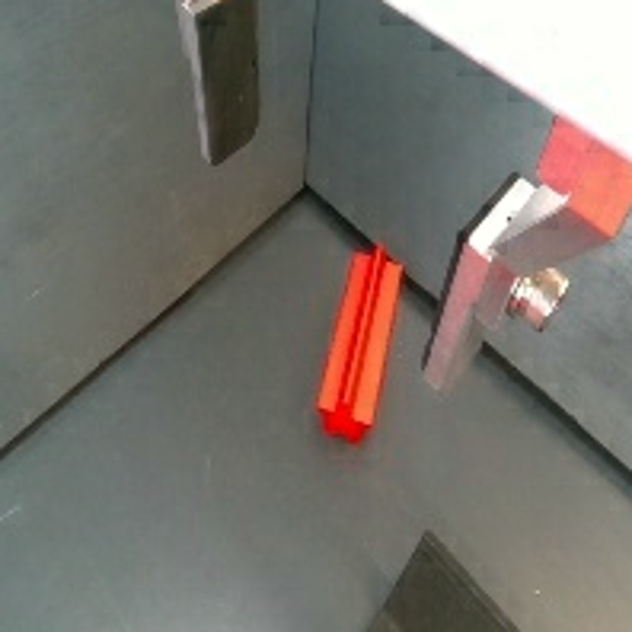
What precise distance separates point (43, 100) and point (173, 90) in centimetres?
8.5

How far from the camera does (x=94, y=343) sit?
321 millimetres

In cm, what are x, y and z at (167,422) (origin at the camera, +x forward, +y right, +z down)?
(31.4, -9.5, 5.1)

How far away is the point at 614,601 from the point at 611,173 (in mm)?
255

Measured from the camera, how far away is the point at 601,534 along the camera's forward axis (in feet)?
0.958

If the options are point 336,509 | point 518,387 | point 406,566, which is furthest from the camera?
point 518,387

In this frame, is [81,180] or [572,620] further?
[81,180]

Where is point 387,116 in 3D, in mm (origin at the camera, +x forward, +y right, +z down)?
(380, 53, -112)

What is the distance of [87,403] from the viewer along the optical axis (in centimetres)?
31.8

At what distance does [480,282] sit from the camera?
10.8 centimetres

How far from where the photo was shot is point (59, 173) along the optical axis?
307 millimetres

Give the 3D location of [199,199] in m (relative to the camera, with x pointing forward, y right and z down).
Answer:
(0.360, -0.084, -0.063)

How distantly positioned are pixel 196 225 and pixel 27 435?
0.502 feet

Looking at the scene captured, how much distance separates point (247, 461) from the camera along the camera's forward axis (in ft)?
0.999

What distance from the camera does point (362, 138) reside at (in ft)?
1.277

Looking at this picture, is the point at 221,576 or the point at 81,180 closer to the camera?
the point at 221,576

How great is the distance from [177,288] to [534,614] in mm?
268

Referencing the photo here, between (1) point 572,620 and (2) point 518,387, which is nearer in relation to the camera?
(1) point 572,620

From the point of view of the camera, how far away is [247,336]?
349mm

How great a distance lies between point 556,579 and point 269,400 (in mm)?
184

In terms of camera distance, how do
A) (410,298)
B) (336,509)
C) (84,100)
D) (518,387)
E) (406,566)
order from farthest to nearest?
(410,298) → (518,387) → (84,100) → (336,509) → (406,566)

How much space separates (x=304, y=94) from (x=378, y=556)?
0.272m

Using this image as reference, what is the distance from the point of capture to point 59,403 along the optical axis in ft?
1.039
